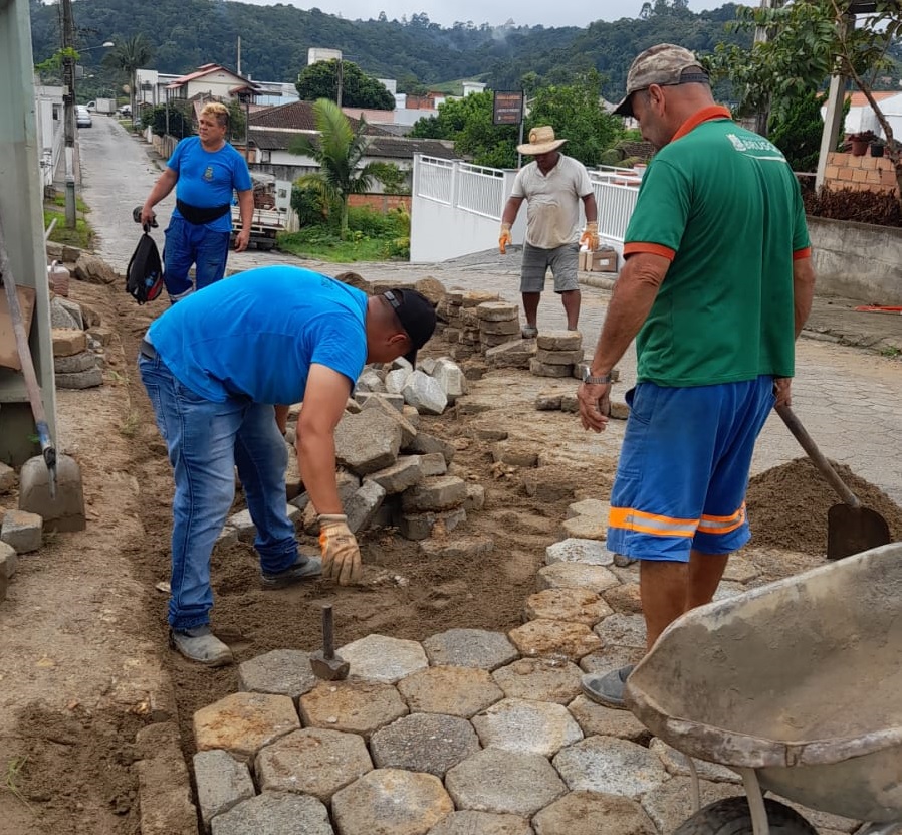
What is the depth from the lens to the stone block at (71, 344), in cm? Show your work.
Opposite edges: (52, 342), (87, 342)
Actual size parallel to the image plane ≈ 24.0 cm
Size in the image = 87 − 52 = 35 px
Focal length ≈ 990 px
Distance from the camera = focal length × actual size / size in the image = 990 × 24.0 / 35 = 678.9 cm
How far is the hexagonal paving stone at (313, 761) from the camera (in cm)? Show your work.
Opposite edges: (259, 752), (370, 770)
Actual size parallel to the image plane ≈ 32.6 cm
Size in the image = √((370 − 259)² + (770 − 752)²) = 112 px
Distance from the camera = focal length × actual size / size in the image = 990 × 32.6 / 112 = 288.2 cm
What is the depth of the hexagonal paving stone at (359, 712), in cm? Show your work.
Opposite edges: (298, 704), (408, 712)
Actual size parallel to the image plane ≈ 35.0 cm
Size in the image = √((408 − 298)² + (712 − 704)²) = 110 px
Distance from the camera = focal length × actual size / size in the image = 990 × 35.0 / 110 = 315.0 cm
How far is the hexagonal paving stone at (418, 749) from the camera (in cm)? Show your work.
Opposite edges: (372, 734), (479, 749)
Actual size parallel to the image plane ≈ 32.4 cm
Size in the image = √((479 − 372)² + (749 − 734)²) = 108 px
Distance from the camera = focal length × actual size / size in the image = 990 × 32.4 / 108 = 297.0 cm
